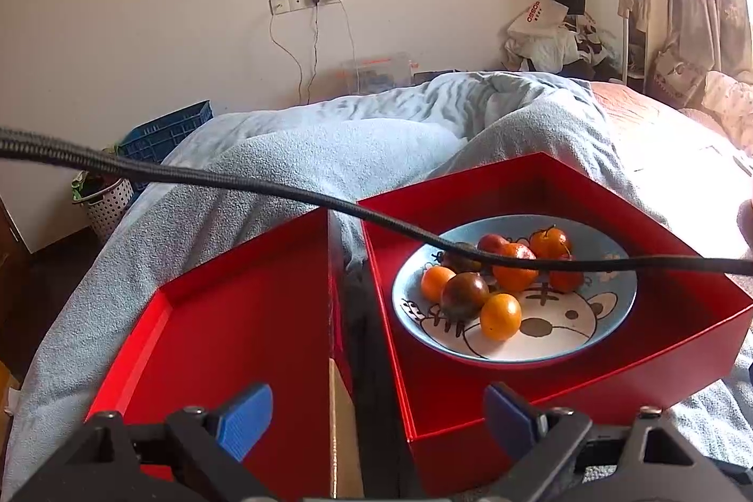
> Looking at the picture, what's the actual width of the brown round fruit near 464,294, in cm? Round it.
3 centimetres wide.
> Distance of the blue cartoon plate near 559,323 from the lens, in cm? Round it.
Close to 30 centimetres.
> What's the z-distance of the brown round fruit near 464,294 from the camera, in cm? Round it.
It's about 31 centimetres away.
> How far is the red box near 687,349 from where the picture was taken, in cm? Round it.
17 centimetres or so.
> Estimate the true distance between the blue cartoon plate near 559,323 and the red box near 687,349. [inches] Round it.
Approximately 5 inches.
